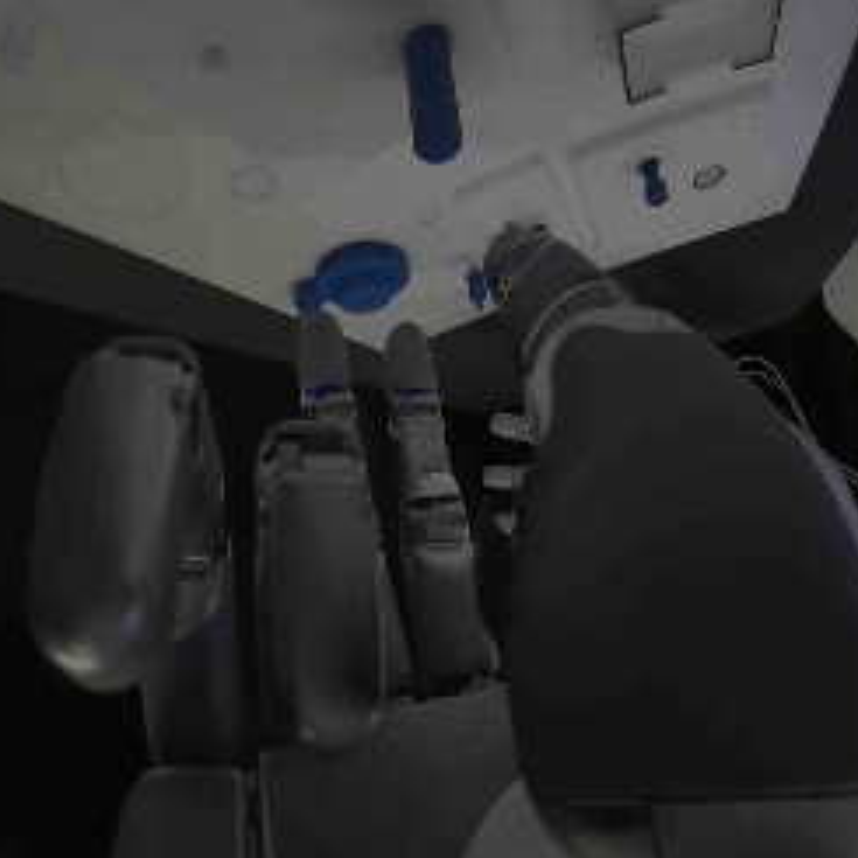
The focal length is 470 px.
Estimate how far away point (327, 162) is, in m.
0.187
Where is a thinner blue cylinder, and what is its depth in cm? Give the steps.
Position in the image: (439, 134)
Opposite edges: (424, 26), (440, 161)
Apparent size = √((440 - 424)² + (161 - 26)²) = 136 px
True size ≈ 4.2 cm
Distance from the camera = focal length × true size / apparent size = 470 × 4.2 / 136 = 14.5 cm
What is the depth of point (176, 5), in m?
0.098
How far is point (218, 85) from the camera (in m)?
0.130
